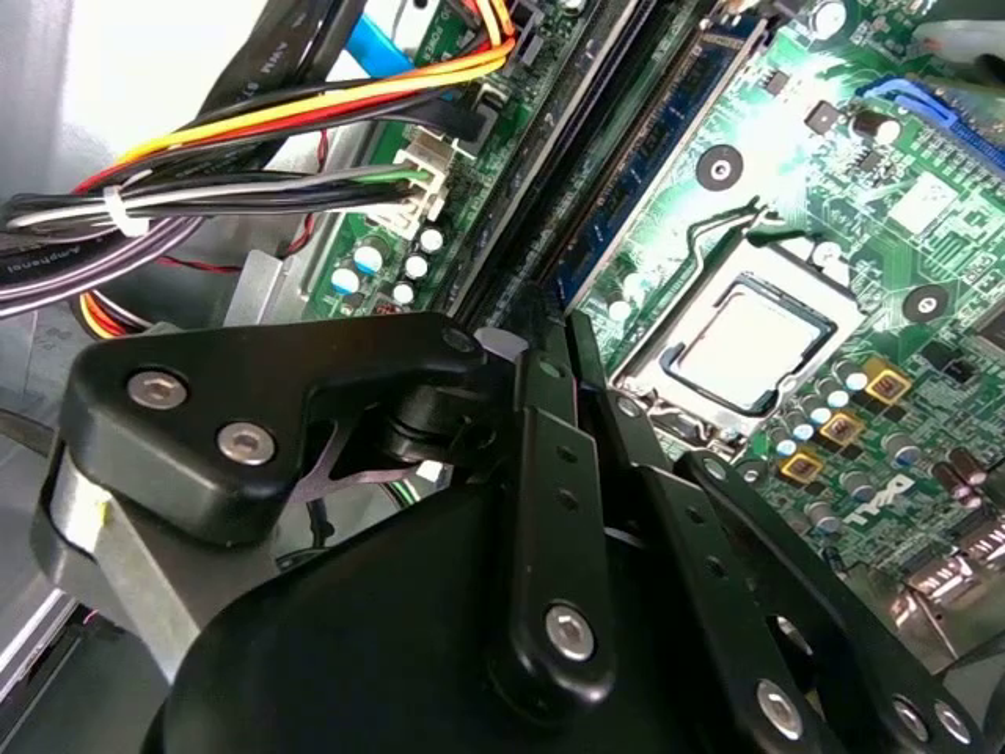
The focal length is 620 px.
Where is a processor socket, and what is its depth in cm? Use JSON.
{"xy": [762, 321], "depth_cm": 17.6}
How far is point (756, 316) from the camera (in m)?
0.176
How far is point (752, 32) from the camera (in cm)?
12.9
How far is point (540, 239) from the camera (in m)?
0.168
